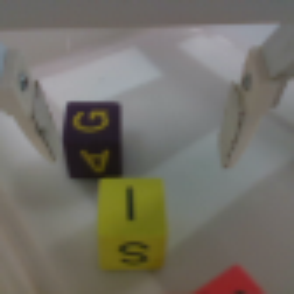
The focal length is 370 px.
The estimate for the length of the yellow cube is 1.7 inches.
To fit around the yellow cube, the fingers should spread 1.2 inches.
The yellow cube located at <131, 218> and the purple block located at <92, 131> sit about 2.5 inches from each other.
Seen from the camera, of the yellow cube and the purple block the further one is the purple block.
